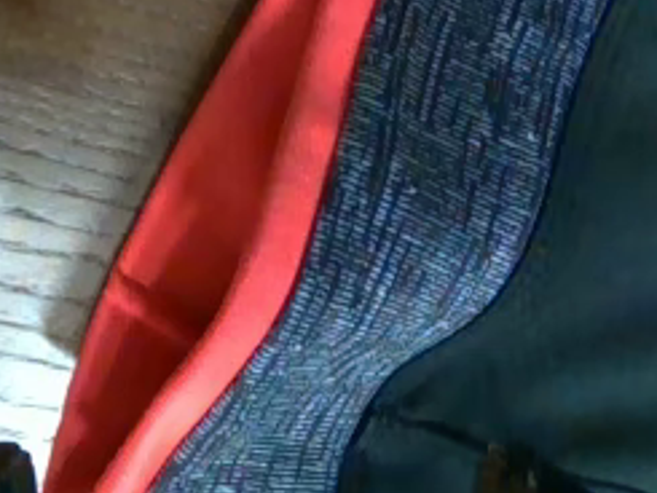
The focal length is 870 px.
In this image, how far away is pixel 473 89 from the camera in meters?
0.141

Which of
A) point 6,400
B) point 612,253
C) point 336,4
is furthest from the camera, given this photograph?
point 612,253

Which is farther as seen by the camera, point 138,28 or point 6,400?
point 6,400

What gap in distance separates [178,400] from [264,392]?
0.015m

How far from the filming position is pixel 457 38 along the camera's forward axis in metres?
0.137

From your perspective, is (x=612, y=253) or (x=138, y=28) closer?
(x=138, y=28)

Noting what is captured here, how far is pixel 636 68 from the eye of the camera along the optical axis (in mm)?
163

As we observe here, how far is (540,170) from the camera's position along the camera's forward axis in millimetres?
149

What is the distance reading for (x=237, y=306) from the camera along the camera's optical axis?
5.37 inches

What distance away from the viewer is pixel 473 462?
0.189 m

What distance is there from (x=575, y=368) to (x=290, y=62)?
9.4 cm

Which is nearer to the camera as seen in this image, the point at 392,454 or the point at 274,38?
the point at 274,38

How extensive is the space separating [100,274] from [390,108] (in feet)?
0.189

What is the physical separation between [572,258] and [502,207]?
0.036 meters

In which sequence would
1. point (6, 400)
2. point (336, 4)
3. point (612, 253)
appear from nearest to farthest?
point (336, 4)
point (6, 400)
point (612, 253)

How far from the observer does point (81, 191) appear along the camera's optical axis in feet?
0.467

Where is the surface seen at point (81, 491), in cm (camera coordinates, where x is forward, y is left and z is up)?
(14.9, 4.2, -4.2)

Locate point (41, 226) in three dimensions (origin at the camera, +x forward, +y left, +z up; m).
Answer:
(0.143, 0.048, 0.003)

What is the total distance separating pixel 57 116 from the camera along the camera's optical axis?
136 millimetres

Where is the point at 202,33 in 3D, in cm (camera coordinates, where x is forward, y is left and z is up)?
(13.7, 2.0, 3.4)

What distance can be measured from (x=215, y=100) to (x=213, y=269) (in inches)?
1.10

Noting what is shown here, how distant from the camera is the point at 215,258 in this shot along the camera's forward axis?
0.144 m

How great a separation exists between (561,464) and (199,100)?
4.56 inches
